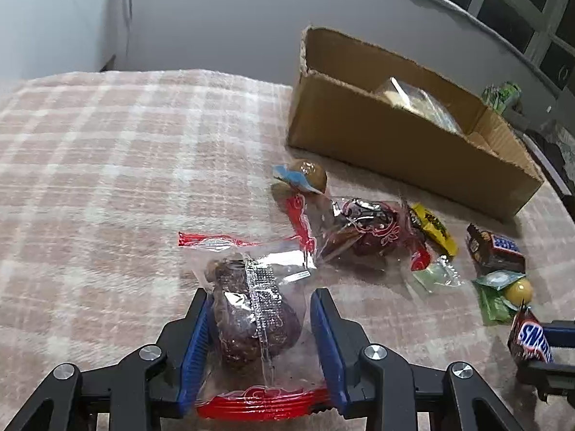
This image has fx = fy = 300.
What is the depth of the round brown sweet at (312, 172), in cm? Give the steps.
Real size: about 2.4 cm
Edges: (295, 159), (326, 183)
Size in pixels = sqrt((326 - 295)^2 + (183 - 159)^2) = 39 px
Distance from the camera = focal length * real size / size in pixels = 300 * 2.4 / 39 = 18.5 cm
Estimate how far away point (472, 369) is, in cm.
6.1
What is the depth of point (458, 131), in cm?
24.2
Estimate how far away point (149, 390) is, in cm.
6.6
